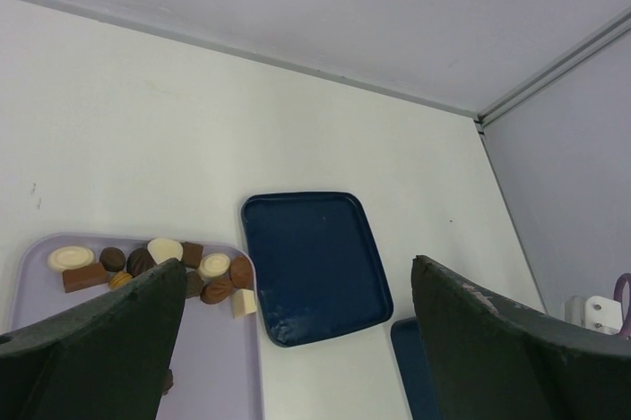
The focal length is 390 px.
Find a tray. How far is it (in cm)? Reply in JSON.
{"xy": [33, 269], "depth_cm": 34.4}
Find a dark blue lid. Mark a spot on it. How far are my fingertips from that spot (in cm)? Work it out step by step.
Where the fingertips would meet: at (297, 264), depth ≈ 14.9 cm
Dark blue lid: at (315, 255), depth ≈ 49.7 cm
Ahead = object depth - fingertip depth = 49.7 - 14.9 = 34.8 cm
Right of the fingertips ≈ 1.9 cm
Down from the fingertips ≈ 3.2 cm
Total distance = √(ahead² + right² + down²) = √(34.8² + 1.9² + 3.2²) = 35.0 cm
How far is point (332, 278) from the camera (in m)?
0.495
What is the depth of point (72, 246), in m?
0.357
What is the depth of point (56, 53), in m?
0.436
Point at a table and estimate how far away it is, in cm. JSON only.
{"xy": [141, 116], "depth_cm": 45.7}
